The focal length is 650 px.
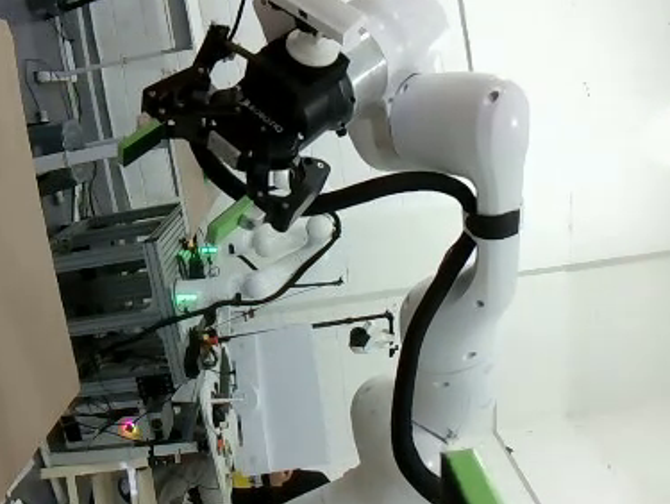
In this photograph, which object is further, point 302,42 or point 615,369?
point 615,369

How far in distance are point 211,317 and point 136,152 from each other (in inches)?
97.17

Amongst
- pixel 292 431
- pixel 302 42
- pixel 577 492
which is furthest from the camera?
pixel 577 492

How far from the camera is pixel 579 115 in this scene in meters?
4.028

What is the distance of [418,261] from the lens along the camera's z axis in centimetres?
410.1

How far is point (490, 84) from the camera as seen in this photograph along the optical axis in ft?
1.717

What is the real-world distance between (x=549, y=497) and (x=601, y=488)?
0.341 m

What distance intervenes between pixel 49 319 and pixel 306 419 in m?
1.836

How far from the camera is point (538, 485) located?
3.795 metres

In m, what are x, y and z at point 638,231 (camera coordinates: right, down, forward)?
(2.116, -0.173, 4.191)

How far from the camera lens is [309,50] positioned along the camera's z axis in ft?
1.525

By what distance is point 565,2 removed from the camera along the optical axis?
12.654ft

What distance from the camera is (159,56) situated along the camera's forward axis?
3.800 m

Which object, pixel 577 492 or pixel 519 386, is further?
pixel 519 386

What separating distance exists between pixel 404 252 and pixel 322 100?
11.937ft

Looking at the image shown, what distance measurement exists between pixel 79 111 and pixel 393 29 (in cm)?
358.0

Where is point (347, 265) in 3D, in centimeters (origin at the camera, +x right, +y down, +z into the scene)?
(8.1, 8.3, 409.2)

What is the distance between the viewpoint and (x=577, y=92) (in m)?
3.993

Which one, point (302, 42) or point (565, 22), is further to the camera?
point (565, 22)

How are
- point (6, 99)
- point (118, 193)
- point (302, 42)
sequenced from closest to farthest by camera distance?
point (302, 42) < point (6, 99) < point (118, 193)

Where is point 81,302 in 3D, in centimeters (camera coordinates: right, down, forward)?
(-110.7, 21.5, 268.7)

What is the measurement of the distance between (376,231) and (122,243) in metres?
1.945

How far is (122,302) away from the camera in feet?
8.766
